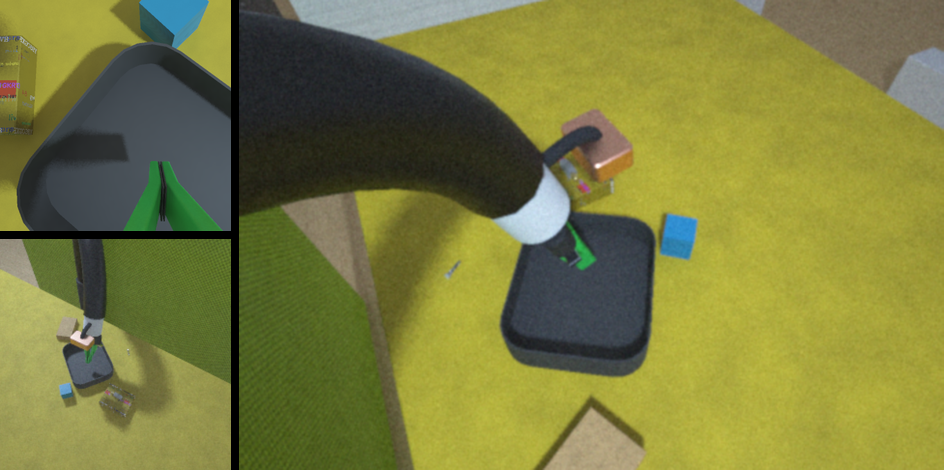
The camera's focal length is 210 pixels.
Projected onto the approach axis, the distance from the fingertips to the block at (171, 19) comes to 50mm.
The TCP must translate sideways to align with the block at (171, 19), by 12mm right.
